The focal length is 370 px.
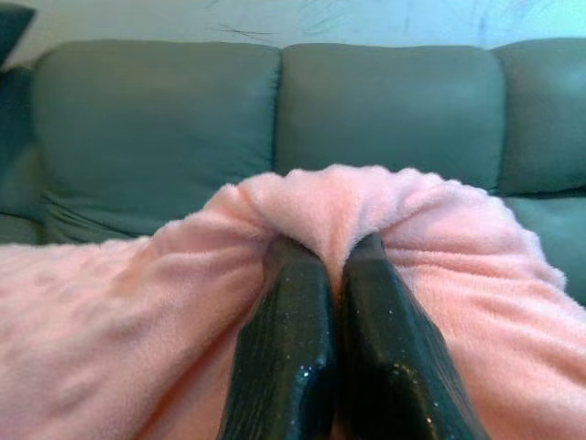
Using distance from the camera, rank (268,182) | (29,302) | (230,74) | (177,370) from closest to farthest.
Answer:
1. (177,370)
2. (268,182)
3. (29,302)
4. (230,74)

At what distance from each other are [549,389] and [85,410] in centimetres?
10.3

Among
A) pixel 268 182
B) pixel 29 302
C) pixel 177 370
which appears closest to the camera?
pixel 177 370

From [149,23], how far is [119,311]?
1019 millimetres

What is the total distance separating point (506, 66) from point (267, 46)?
1.792ft

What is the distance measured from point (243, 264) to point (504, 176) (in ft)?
3.032

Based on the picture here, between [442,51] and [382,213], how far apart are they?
90.3 centimetres

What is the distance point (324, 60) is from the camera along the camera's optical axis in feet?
2.799

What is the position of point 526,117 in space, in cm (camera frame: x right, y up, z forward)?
(50.7, 21.6, 82.9)

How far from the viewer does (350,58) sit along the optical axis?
85.6 centimetres

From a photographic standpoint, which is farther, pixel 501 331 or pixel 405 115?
pixel 405 115

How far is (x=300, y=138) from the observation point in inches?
33.57

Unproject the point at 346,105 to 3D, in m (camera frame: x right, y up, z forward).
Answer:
(0.111, 0.243, 0.831)

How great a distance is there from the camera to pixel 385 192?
112mm

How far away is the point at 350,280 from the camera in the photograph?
0.072m

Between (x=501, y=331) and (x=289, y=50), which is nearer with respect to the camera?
(x=501, y=331)

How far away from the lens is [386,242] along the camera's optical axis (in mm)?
109

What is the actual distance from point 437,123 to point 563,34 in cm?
41.7

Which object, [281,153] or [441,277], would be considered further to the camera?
[281,153]

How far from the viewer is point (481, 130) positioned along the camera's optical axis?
0.836 meters

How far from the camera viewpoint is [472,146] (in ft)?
2.765

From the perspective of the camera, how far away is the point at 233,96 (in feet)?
2.687

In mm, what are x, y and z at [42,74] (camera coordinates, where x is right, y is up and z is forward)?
(-566, 313, 829)
